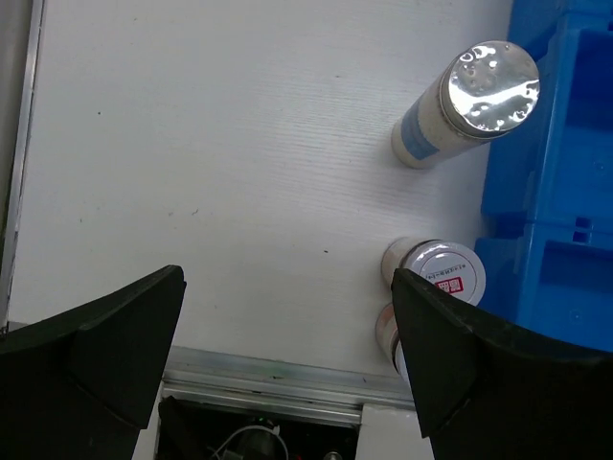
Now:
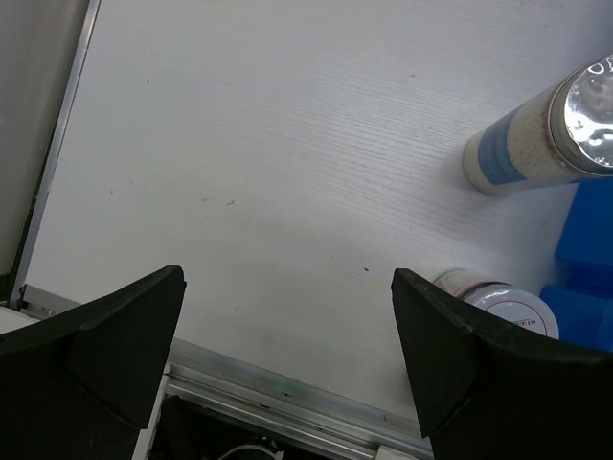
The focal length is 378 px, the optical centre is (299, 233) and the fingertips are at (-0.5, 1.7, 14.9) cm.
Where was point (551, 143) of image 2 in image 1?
[446, 118]
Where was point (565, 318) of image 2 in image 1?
[494, 264]
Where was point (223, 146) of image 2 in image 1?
[180, 161]
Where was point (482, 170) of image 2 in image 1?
[407, 149]
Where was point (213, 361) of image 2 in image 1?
[203, 360]
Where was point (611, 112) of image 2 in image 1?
[482, 88]
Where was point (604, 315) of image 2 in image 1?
[523, 254]
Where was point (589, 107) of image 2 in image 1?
[467, 87]
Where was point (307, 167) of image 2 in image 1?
[260, 169]
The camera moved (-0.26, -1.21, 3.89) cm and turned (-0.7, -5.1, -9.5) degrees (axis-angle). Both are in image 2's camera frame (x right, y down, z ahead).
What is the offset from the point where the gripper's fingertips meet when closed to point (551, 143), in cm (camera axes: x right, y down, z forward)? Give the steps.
Same point in image 1: (446, 118)
Lens distortion: small
Without the rotation = (446, 118) rotated by (0.7, 5.1, 9.5) degrees = (505, 138)
Disparity in x = 505 - 551 = -46 px
Pixels from centre = 505 - 299 = 206 px
Depth = (focal length * move right - pixels from centre * move ahead) / disparity = (378 * (-0.26) - 206 * 3.89) / (-46) = (-98.28 - 801.34) / (-46) = -899.62 / (-46) = 19.6 cm
Right of the camera ~ 13.3 cm
Down from the camera ~ -4.7 cm
Offset = (right, down, depth) - fingertips = (13.3, -4.7, 19.6) - (-0.5, 1.7, 14.9) = (13.8, -6.4, 4.7) cm
Is that point where the fingertips would close? no
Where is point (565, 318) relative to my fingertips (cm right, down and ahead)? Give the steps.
Same point in image 1: (494, 264)
Lens distortion: small
Without the rotation = (494, 264) rotated by (0.7, 5.1, 9.5) degrees = (530, 297)
Disparity in x = 530 - 565 = -35 px
Pixels from centre = 530 - 299 = 231 px
Depth = (focal length * move right - pixels from centre * move ahead) / disparity = (378 * (-0.26) - 231 * 3.89) / (-35) = (-98.28 - 898.59) / (-35) = -996.87 / (-35) = 28.5 cm
Right of the camera ~ 20.4 cm
Down from the camera ~ 6.5 cm
Offset = (right, down, depth) - fingertips = (20.4, 6.5, 28.5) - (-0.5, 1.7, 14.9) = (20.9, 4.8, 13.6) cm
Is that point where the fingertips would close? no
